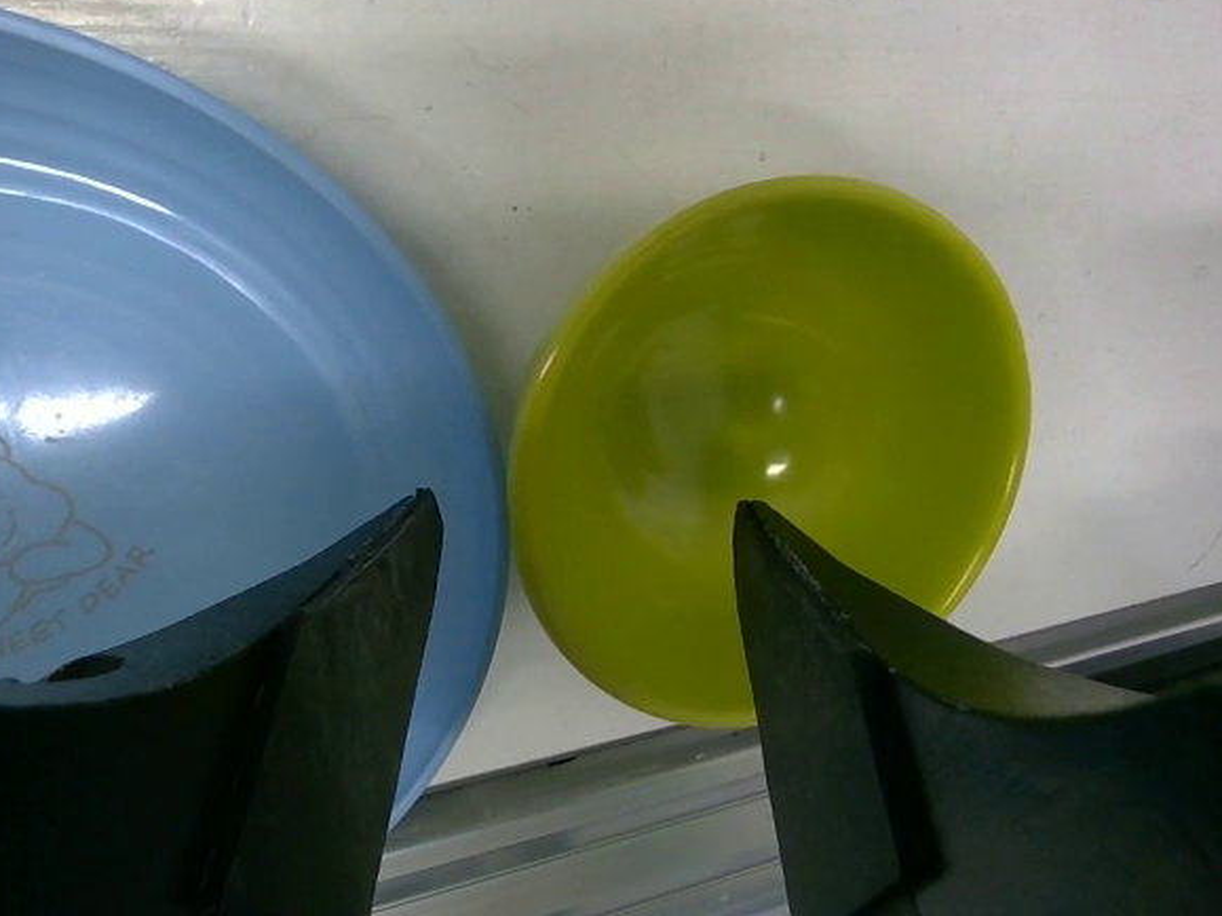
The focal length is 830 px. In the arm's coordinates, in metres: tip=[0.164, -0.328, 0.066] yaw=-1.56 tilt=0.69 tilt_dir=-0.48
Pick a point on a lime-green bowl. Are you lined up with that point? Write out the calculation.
Lime-green bowl: at (803, 347)
Going straight down, the gripper lands at: (563, 491)
Error right in the picture ~ 0.066 m
Error up in the picture ~ 0.019 m
Picture right, in the arm's axes = (cos(yaw), sin(yaw)) = (cos(-1.56), sin(-1.56)) = (0.011, -1.000)
Picture up, in the arm's axes = (-sin(yaw), cos(yaw)) = (1.000, 0.011)
Move = error right * picture right + error up * picture up = 0.066 * (0.011, -1.000) + 0.019 * (1.000, 0.011) = (0.020, -0.066) m
Target = tip + move = (0.164, -0.328) + (0.020, -0.066) = (0.184, -0.394) m
Length of the move = sqrt(0.020**2 + (-0.066)**2) = 0.069 m
Lined up (within 0.02 m)? 0.069 >= 0.02, so no
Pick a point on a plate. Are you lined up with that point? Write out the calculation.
Plate: at (203, 372)
Going straight down, the gripper lands at: (563, 491)
Error right in the picture ~ -0.065 m
Error up in the picture ~ 0.019 m
Picture right, in the arm's axes = (cos(yaw), sin(yaw)) = (cos(-1.56), sin(-1.56)) = (0.011, -1.000)
Picture up, in the arm's axes = (-sin(yaw), cos(yaw)) = (1.000, 0.011)
Move = error right * picture right + error up * picture up = -0.065 * (0.011, -1.000) + 0.019 * (1.000, 0.011) = (0.018, 0.065) m
Target = tip + move = (0.164, -0.328) + (0.018, 0.065) = (0.182, -0.263) m
Length of the move = sqrt(0.018**2 + 0.065**2) = 0.067 m
Lined up (within 0.02 m)? 0.067 >= 0.02, so no
